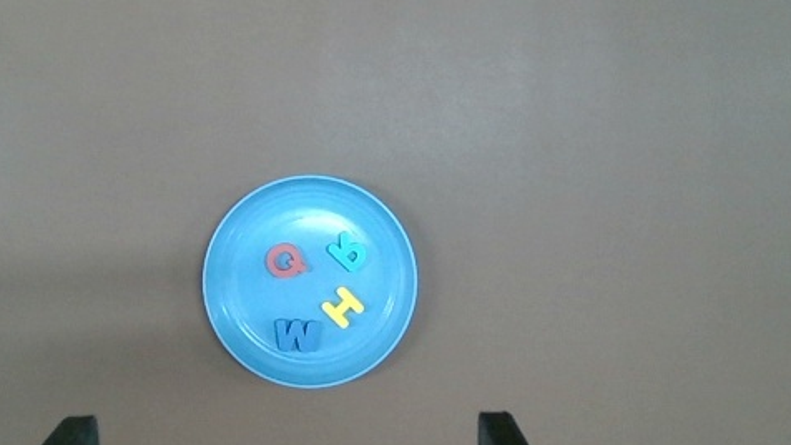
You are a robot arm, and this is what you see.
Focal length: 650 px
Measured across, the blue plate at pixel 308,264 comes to 197 mm.
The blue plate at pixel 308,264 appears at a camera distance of 612 mm.
